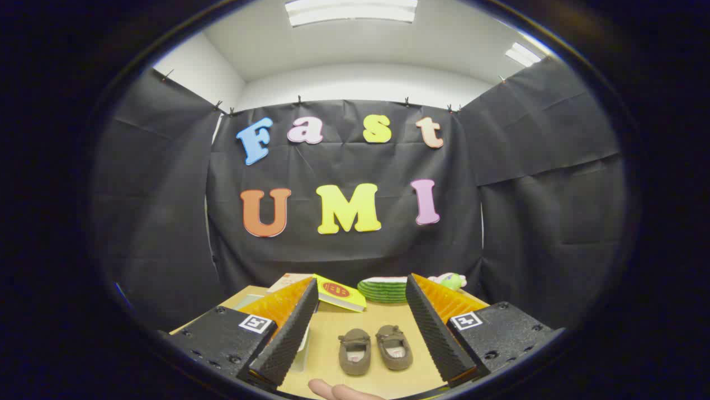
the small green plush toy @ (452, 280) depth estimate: 64.7 cm.
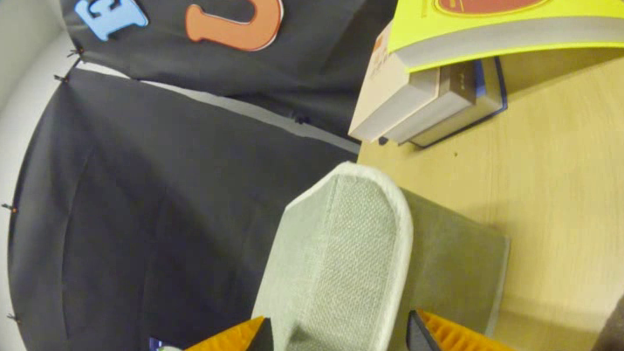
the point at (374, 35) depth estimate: 57.1 cm.
